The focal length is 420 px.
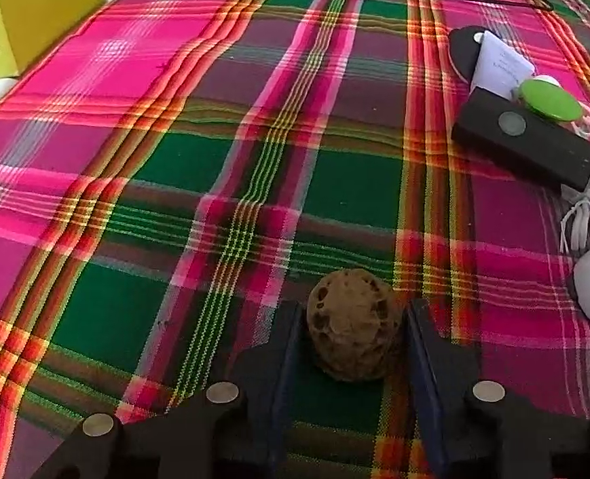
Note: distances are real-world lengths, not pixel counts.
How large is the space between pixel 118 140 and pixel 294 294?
0.396 ft

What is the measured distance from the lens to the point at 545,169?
0.488 feet

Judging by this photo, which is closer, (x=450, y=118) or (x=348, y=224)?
(x=348, y=224)

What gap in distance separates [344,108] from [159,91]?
103 millimetres

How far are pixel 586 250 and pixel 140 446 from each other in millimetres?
170

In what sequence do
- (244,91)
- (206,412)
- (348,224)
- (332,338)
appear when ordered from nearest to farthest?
(206,412) → (332,338) → (348,224) → (244,91)

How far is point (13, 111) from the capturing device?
214mm

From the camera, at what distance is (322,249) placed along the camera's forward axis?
14.8cm

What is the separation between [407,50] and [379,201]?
135 millimetres

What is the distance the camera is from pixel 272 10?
27.7 centimetres

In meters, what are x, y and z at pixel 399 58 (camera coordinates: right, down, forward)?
(0.062, -0.110, 0.232)

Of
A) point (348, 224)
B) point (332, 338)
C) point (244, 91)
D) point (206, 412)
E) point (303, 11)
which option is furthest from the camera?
point (303, 11)

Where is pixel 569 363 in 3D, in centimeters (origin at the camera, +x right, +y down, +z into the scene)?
(9.1, 4.5, 11.5)

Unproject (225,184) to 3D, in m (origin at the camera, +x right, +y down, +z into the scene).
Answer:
(-0.029, -0.022, 0.169)

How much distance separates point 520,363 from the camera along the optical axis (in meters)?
0.117

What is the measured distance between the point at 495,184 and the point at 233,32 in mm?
196

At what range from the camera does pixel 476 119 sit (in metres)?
0.162

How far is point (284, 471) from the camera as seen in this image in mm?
104

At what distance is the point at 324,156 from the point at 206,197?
2.11 inches

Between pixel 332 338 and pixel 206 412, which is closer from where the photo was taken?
pixel 206 412

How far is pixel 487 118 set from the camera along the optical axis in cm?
16.1

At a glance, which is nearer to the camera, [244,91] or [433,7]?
[244,91]

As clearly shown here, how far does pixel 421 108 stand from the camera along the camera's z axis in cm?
19.9
